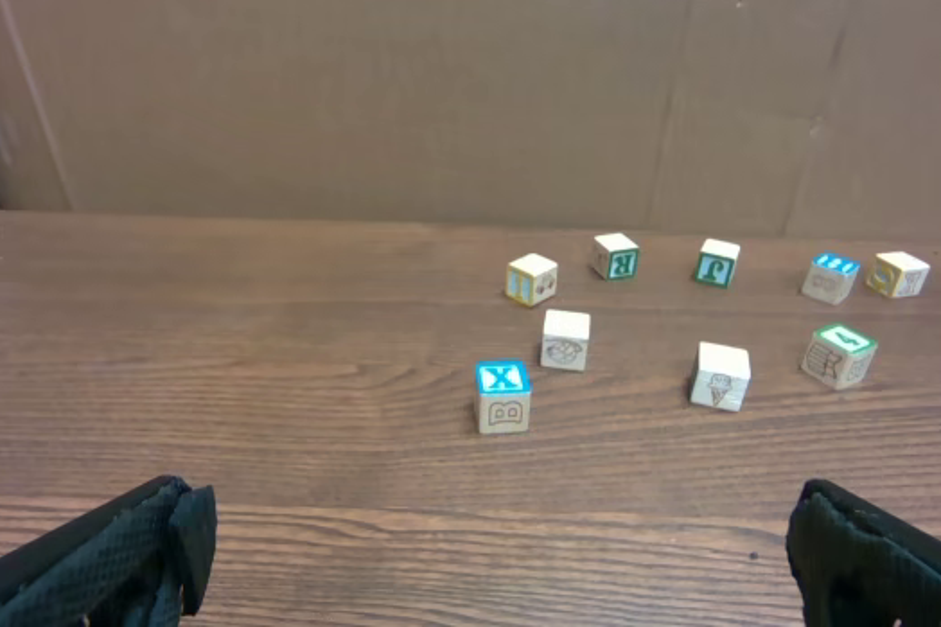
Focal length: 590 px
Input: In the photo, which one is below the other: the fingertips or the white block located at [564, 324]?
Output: In the photo, the fingertips are below the white block located at [564, 324].
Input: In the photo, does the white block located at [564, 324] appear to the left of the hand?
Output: Nope
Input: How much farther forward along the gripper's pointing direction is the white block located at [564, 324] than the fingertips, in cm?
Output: 28.2 cm along the approach axis.
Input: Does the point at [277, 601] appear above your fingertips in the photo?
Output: Nope.
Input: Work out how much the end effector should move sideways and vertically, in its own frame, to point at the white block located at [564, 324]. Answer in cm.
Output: The gripper should go 5.6 cm to the right and 11.5 cm down.
